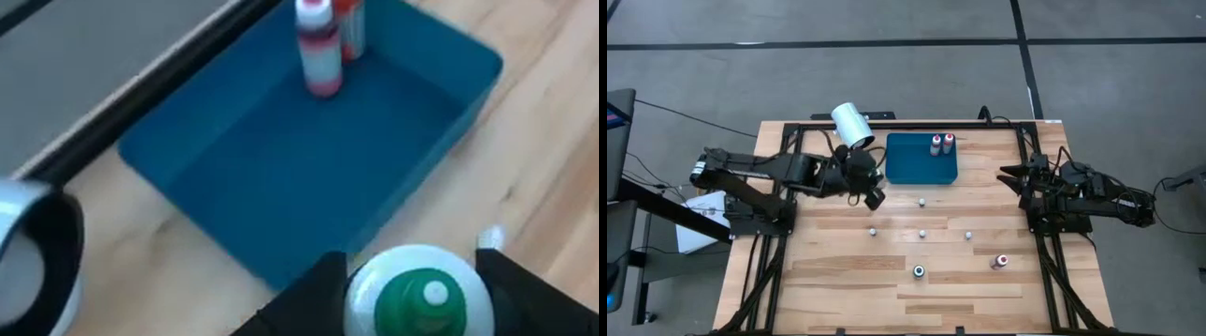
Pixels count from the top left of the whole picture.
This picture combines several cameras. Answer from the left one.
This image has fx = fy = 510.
i need the depth for the green-topped bottle at (418, 313)
[a] 7.7 cm [b] 11.3 cm [c] 5.2 cm

a

camera-to-point (98, 64) minus camera-to-blue tray at (248, 169)?
[a] 452.9 cm [b] 119.1 cm [c] 232.2 cm [d] 883.0 cm

b

How much more distant from the viewpoint is point (241, 143) than point (495, 232)?
[a] 11.9 cm [b] 25.8 cm

a

